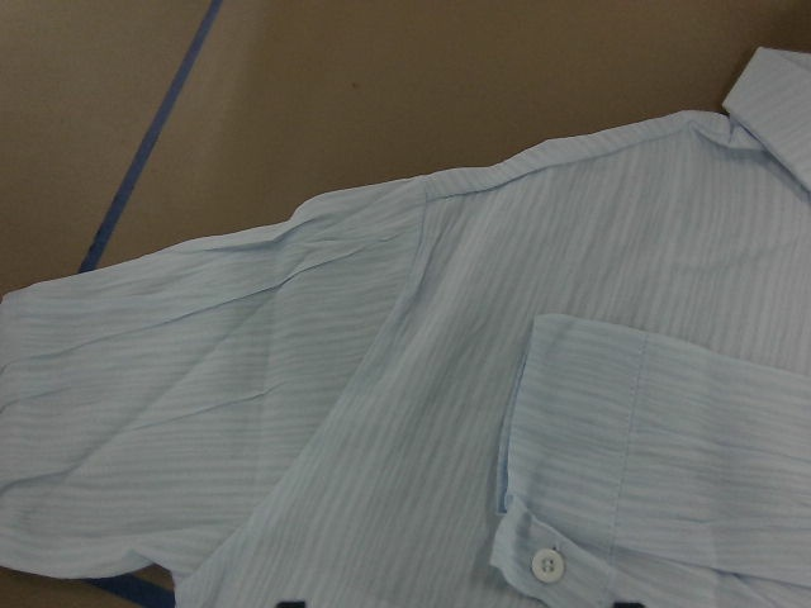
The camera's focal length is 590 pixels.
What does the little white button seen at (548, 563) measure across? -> Best guess: 1.2 centimetres.
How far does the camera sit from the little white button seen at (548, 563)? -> The camera is 23.2 centimetres from the little white button seen at (548, 563).
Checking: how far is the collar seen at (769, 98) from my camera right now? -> Roughly 28.2 centimetres from the viewpoint.
